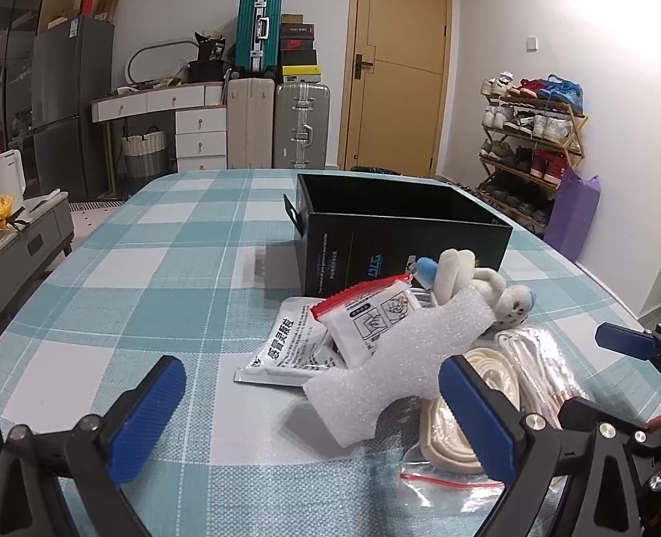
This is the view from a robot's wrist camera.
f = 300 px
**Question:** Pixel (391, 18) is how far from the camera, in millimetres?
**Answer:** 1801 millimetres

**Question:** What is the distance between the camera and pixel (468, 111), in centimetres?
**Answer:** 207.1 centimetres

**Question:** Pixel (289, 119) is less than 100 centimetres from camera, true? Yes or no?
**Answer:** No

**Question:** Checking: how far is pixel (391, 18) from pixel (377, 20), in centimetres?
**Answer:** 13.5 centimetres

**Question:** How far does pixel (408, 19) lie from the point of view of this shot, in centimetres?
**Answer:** 181.3 centimetres

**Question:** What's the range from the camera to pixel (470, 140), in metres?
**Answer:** 2.122 metres

